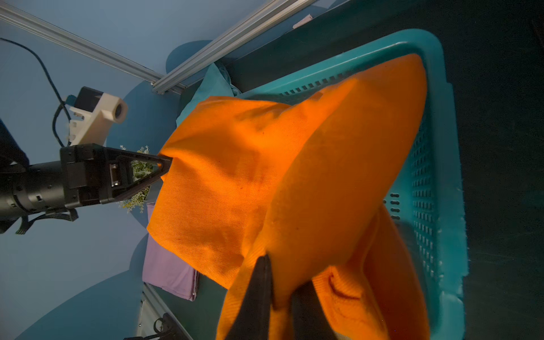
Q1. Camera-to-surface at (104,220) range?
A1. Approximately 25.2 in

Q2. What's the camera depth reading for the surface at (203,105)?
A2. Approximately 11.9 in

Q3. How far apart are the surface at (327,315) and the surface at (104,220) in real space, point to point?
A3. Approximately 31.7 in

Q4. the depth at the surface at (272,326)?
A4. Approximately 2.7 in

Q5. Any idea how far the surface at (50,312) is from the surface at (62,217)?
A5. Approximately 22.6 in

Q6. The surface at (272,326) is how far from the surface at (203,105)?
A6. Approximately 11.6 in

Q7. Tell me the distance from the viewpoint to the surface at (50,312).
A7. Approximately 21.3 in

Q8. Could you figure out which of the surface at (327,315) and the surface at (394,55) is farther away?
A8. The surface at (394,55)

